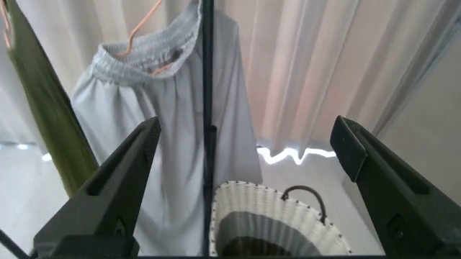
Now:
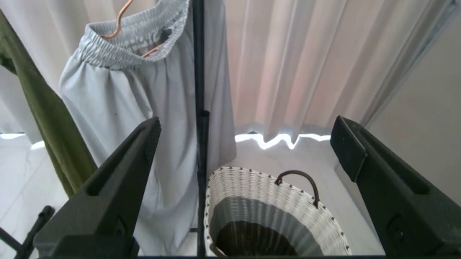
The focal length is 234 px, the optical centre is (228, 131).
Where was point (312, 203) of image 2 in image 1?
[319, 220]
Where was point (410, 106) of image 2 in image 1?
[419, 122]
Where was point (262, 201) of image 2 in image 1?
[268, 216]
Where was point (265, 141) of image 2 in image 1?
[271, 156]
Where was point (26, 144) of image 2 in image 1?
[37, 155]
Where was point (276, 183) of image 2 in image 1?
[283, 198]
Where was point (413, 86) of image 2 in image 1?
[420, 102]
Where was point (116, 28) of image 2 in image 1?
[127, 47]
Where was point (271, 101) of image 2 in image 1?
[278, 115]
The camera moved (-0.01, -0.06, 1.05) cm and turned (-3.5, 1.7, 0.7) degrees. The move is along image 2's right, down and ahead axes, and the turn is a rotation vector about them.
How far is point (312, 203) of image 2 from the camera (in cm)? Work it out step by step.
Same point in image 1: (319, 220)
Lens distortion: small
Corrected for the turn = (319, 220) rotated by (3.5, -1.7, -0.7) degrees = (310, 202)
Disparity in x = 310 - 312 = -2 px, too small to triangulate
Depth by eye ≈ 74.1 cm
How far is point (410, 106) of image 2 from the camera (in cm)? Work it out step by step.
Same point in image 1: (419, 122)
Lens distortion: small
Corrected for the turn = (419, 122) rotated by (3.5, -1.7, -0.7) degrees = (408, 106)
Disparity in x = 408 - 410 = -2 px, too small to triangulate
Depth by eye ≈ 108.4 cm
